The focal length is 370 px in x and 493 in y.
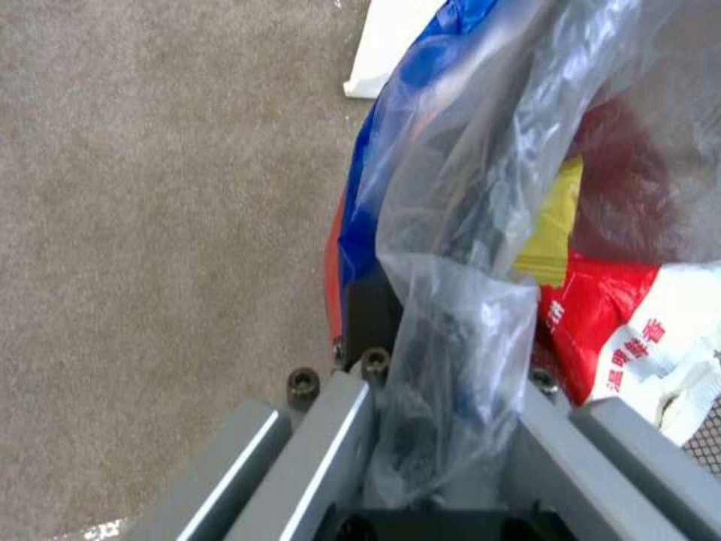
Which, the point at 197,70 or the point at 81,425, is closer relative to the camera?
the point at 81,425

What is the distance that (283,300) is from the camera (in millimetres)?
412

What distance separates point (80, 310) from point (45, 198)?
0.317ft

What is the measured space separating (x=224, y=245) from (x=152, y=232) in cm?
7.5

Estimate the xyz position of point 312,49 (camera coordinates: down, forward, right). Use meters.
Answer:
(-0.205, 0.453, -0.058)

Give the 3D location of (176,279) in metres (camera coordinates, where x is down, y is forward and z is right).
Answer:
(0.008, 0.392, -0.196)

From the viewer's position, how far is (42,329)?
364mm

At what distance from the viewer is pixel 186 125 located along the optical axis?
41.3 cm

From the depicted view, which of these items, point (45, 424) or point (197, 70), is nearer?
point (45, 424)

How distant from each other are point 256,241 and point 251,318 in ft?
0.213

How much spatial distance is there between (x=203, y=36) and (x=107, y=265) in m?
0.223

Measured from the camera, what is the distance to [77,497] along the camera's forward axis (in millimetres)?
357

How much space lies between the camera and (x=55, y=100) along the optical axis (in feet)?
1.282

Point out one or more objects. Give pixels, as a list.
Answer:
- clear liner bag [459, 248]

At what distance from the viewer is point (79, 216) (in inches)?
15.02

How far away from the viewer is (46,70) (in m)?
0.393

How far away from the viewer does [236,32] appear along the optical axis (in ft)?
1.435
